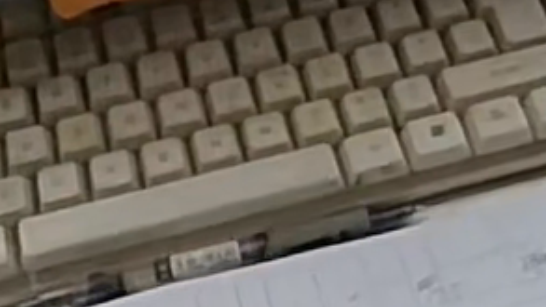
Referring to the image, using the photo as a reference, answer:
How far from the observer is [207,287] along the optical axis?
1.371 feet

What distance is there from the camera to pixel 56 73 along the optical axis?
1.512ft

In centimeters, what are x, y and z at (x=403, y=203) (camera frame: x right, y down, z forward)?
(4.8, 1.8, 43.5)

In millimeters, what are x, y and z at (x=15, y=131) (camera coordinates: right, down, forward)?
(-95, -8, 449)

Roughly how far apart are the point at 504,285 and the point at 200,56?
144 millimetres

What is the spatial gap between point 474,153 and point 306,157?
61 mm

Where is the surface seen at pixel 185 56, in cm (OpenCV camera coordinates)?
(-3.3, -3.7, 46.0)

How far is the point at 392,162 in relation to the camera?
432 millimetres

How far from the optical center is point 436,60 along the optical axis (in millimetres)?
451

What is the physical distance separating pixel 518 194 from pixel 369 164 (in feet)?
0.184

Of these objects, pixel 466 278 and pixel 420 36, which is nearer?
pixel 466 278

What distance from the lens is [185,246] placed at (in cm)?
42.8

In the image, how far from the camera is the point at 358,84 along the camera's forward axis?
44.8 cm

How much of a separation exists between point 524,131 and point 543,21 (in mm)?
48

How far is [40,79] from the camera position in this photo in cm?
46.0

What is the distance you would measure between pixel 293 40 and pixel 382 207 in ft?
0.247

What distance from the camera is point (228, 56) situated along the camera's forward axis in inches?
18.01

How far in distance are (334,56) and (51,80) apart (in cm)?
10.8

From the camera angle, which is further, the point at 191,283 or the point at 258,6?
the point at 258,6

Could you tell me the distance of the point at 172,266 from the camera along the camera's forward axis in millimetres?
425
